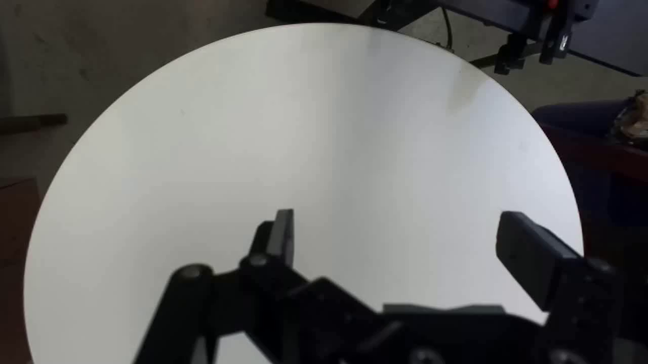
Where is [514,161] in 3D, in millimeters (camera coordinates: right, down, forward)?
(296, -35, 584)

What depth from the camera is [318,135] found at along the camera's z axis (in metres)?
0.54

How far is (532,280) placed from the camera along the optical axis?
13.6 centimetres

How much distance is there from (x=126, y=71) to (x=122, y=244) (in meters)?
1.10

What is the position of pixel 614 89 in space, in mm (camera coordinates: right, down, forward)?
(1209, -397, 1561)

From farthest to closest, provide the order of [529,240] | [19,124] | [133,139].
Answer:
[19,124] > [133,139] > [529,240]

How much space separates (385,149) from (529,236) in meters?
0.43

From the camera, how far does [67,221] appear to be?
0.53m

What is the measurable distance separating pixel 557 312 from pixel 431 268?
1.790ft

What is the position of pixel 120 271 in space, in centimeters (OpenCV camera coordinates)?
(-31.1, 13.3, 56.1)

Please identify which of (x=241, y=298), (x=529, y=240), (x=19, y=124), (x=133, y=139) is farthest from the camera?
(x=19, y=124)

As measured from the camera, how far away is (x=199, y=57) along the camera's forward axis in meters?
0.51

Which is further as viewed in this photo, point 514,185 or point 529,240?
point 514,185

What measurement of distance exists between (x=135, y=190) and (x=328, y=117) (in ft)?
0.97

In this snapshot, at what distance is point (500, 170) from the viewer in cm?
58.5

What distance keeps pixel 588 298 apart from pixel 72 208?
611mm

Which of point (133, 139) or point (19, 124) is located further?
point (19, 124)

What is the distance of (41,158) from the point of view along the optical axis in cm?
144.3

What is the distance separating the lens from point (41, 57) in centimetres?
137.6

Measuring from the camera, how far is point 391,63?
1.751 ft

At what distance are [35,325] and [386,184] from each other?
1.897 ft

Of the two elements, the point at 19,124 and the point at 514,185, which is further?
the point at 19,124

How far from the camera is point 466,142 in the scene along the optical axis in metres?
0.57
